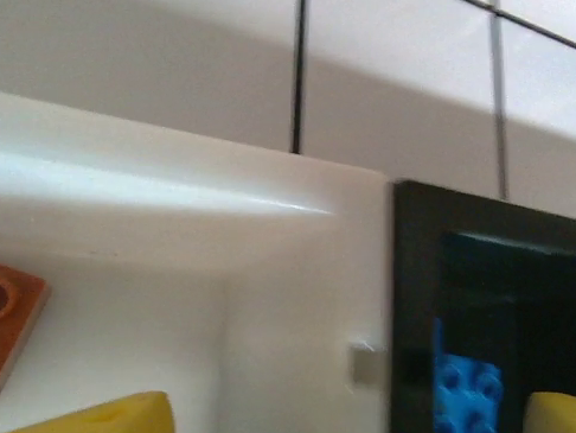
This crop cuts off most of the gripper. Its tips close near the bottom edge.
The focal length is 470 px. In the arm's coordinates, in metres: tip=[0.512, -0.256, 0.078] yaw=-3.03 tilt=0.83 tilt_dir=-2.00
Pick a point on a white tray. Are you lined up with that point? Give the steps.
White tray: pixel (217, 274)
Where the gripper would land if lowered straight down: (347, 415)
Offset right in the image ≈ -0.015 m
Offset up in the image ≈ 0.035 m
Image right, in the arm's axes = (cos(yaw), sin(yaw)) = (cos(-3.03), sin(-3.03)) = (-0.994, -0.111)
Image up, in the arm's axes = (-sin(yaw), cos(yaw)) = (0.111, -0.994)
Move = offset right × image right + offset up × image up = -0.015 × (-0.994, -0.111) + 0.035 × (0.111, -0.994) = (0.019, -0.033) m
Goal = tip + move = (0.512, -0.256) + (0.019, -0.033) = (0.531, -0.289) m
Distance to move = √(0.019² + (-0.033)²) = 0.038 m
Lined up (within 0.02 m)? 0.038 ≥ 0.02, so no
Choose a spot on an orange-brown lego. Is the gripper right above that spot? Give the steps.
Orange-brown lego: pixel (4, 298)
Where the gripper would land if lowered straight down: (347, 415)
Offset right in the image ≈ -0.066 m
Offset up in the image ≈ 0.024 m
Image right, in the arm's axes = (cos(yaw), sin(yaw)) = (cos(-3.03), sin(-3.03)) = (-0.994, -0.111)
Image up, in the arm's axes = (-sin(yaw), cos(yaw)) = (0.111, -0.994)
Move = offset right × image right + offset up × image up = -0.066 × (-0.994, -0.111) + 0.024 × (0.111, -0.994) = (0.068, -0.017) m
Goal = tip + move = (0.512, -0.256) + (0.068, -0.017) = (0.580, -0.273) m
Distance to move = √(0.068² + (-0.017)²) = 0.070 m
Lined up (within 0.02 m)? 0.070 ≥ 0.02, so no
